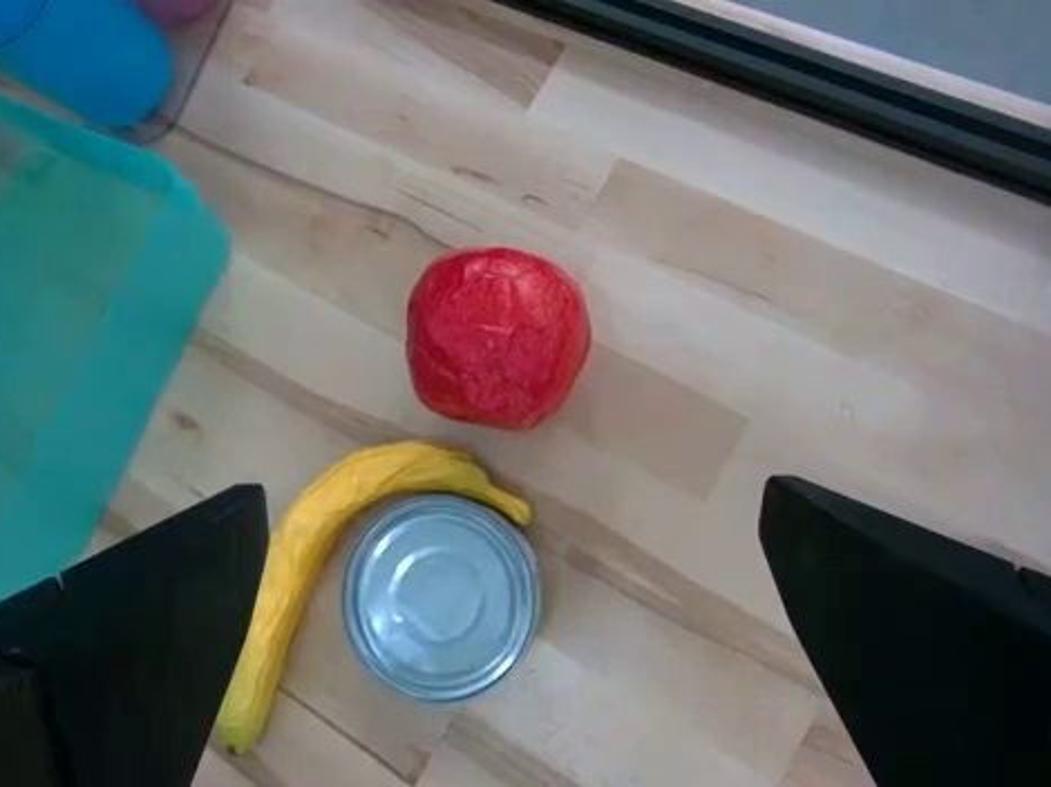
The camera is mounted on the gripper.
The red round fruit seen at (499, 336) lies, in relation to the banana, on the right side of it in the image.
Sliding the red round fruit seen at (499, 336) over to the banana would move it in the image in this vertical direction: down.
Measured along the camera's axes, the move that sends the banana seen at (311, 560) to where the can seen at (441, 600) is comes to 5.9 cm to the right, 1.3 cm down and 1.7 cm back.
